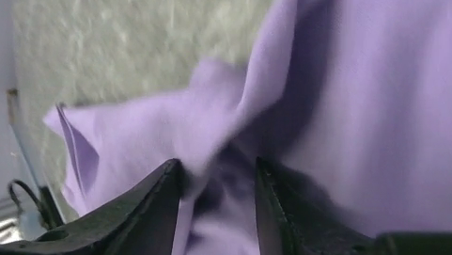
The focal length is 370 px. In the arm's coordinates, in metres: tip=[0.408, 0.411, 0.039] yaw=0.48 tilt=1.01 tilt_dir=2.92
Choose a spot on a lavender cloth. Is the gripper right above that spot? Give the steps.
Lavender cloth: at (379, 86)
Where the gripper would land: (216, 168)
Gap right in the picture ≈ 0.058 m
Gap up in the picture ≈ 0.041 m
Picture right, in the arm's axes = (cos(yaw), sin(yaw)) = (cos(0.48), sin(0.48)) = (0.887, 0.462)
Picture up, in the arm's axes = (-sin(yaw), cos(yaw)) = (-0.462, 0.887)
Move = gap right * picture right + gap up * picture up = 0.058 * (0.887, 0.462) + 0.041 * (-0.462, 0.887) = (0.033, 0.063) m
New position = tip + move = (0.408, 0.411) + (0.033, 0.063) = (0.441, 0.474) m
Length of the move = sqrt(0.033^2 + 0.063^2) = 0.071 m
Lined up (within 0.02 m)? 0.071 >= 0.02, so no
